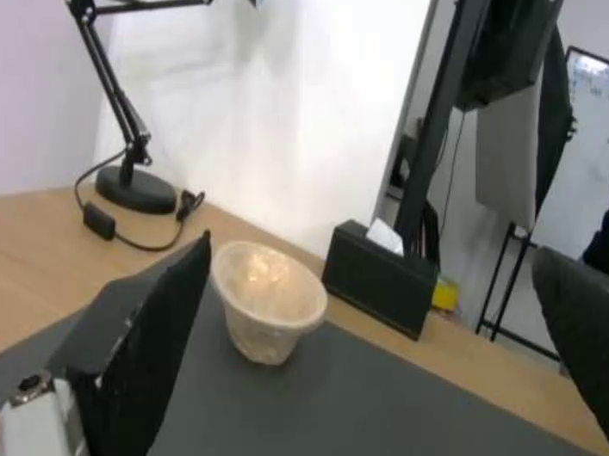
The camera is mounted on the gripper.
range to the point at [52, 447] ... 70 millimeters
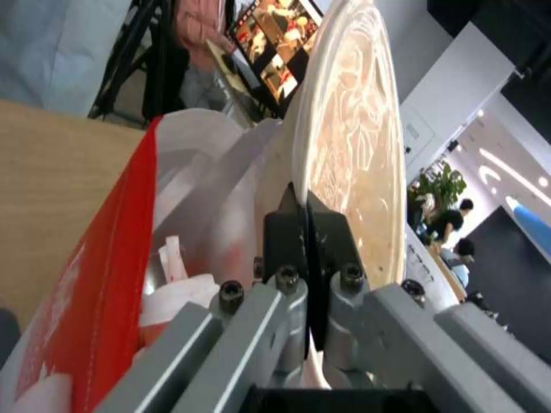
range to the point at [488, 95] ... 4438 millimeters
